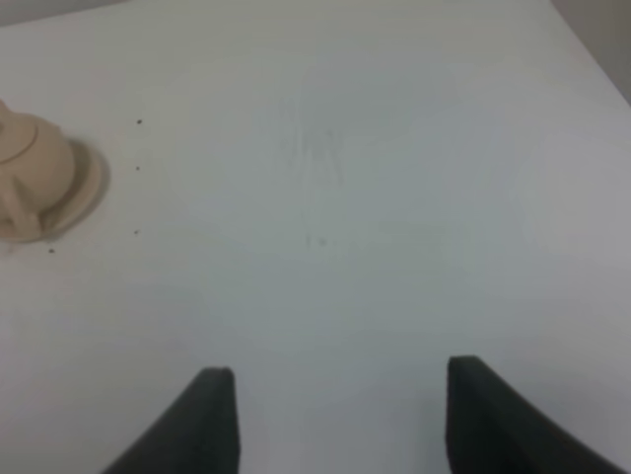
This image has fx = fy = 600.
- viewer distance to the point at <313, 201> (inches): 19.4
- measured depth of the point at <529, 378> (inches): 15.2
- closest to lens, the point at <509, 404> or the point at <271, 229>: point at <509, 404>
